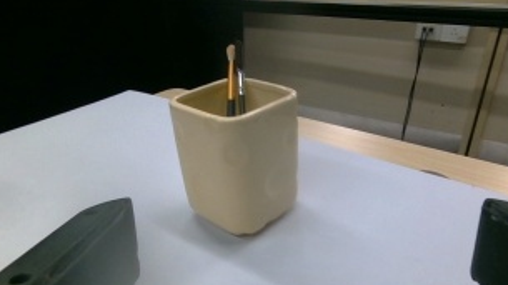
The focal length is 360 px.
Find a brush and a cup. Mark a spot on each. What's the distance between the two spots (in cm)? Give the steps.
Brush: pixel (230, 49), depth ≈ 32.0 cm
Cup: pixel (237, 150), depth ≈ 26.1 cm
Difference across the image ≈ 9.7 cm
Depth difference = 32.0 − 26.1 = 5.9 cm
Straight-line distance = √(difference across the image² + depth difference²) = √(9.7² + 5.9²) = 11.4 cm
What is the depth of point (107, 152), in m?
0.462
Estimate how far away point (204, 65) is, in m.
1.235
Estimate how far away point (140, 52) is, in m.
1.003
